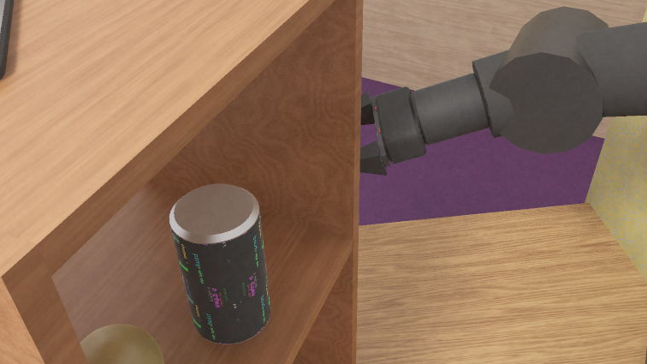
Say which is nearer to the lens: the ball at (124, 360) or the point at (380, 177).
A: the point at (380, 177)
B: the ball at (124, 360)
B

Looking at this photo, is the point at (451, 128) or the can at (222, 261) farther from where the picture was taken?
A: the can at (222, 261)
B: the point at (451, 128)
B

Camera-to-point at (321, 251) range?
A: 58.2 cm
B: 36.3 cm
A

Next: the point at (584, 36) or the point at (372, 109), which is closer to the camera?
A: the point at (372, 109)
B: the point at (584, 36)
B

